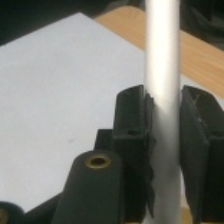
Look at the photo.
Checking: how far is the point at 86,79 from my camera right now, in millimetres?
Close to 364 millimetres.
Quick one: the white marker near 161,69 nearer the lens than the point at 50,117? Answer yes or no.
yes
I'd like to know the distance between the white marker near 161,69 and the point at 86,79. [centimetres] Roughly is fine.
About 28 centimetres, straight-line.
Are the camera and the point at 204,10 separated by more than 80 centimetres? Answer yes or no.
yes
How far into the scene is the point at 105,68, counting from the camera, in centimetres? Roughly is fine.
Around 38 centimetres.
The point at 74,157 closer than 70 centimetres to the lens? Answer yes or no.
yes
